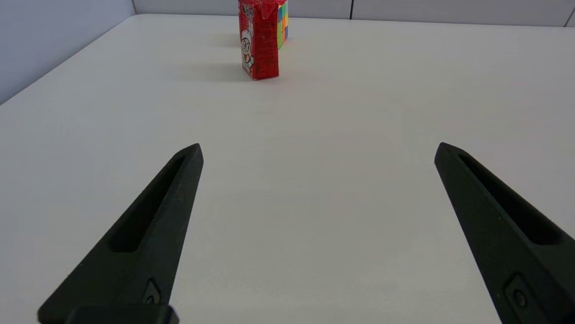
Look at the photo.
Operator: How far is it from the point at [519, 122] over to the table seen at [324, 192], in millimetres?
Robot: 238 millimetres
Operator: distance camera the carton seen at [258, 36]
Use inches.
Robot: 13.7 inches
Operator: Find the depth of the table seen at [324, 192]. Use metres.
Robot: 0.237 metres
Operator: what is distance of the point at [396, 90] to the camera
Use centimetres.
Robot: 36.5 centimetres
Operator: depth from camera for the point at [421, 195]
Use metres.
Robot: 0.234 metres
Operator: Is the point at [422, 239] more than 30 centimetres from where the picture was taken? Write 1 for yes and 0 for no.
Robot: 0
